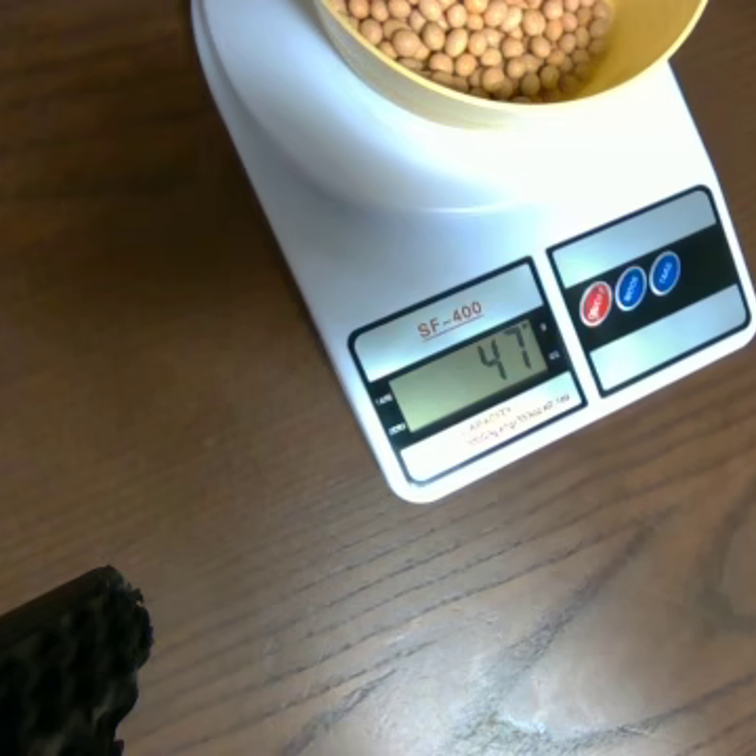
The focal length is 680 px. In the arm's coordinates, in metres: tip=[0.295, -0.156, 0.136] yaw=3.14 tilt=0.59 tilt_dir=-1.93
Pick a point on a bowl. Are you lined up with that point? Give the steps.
Bowl: pixel (662, 34)
Spot straight below the gripper: (373, 513)
Error right in the image ≈ 0.065 m
Error up in the image ≈ 0.131 m
Image right, in the arm's axes = (cos(yaw), sin(yaw)) = (cos(3.14), sin(3.14)) = (-1.000, 0.002)
Image up, in the arm's axes = (-sin(yaw), cos(yaw)) = (-0.002, -1.000)
Move = error right × image right + error up × image up = 0.065 × (-1.000, 0.002) + 0.131 × (-0.002, -1.000) = (-0.065, -0.131) m
Target = tip + move = (0.295, -0.156) + (-0.065, -0.131) = (0.230, -0.287) m
Distance to move = √((-0.065)² + (-0.131)²) = 0.146 m
Lined up (within 0.02 m)? 0.146 ≥ 0.02, so no
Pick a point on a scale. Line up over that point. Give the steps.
Scale: pixel (517, 261)
Spot straight below the gripper: (373, 513)
Error right in the image ≈ 0.044 m
Error up in the image ≈ 0.084 m
Image right, in the arm's axes = (cos(yaw), sin(yaw)) = (cos(3.14), sin(3.14)) = (-1.000, 0.002)
Image up, in the arm's axes = (-sin(yaw), cos(yaw)) = (-0.002, -1.000)
Move = error right × image right + error up × image up = 0.044 × (-1.000, 0.002) + 0.084 × (-0.002, -1.000) = (-0.044, -0.084) m
Target = tip + move = (0.295, -0.156) + (-0.044, -0.084) = (0.251, -0.240) m
Distance to move = √((-0.044)² + (-0.084)²) = 0.095 m
Lined up before the move (within 0.02 m)? 0.095 ≥ 0.02, so no
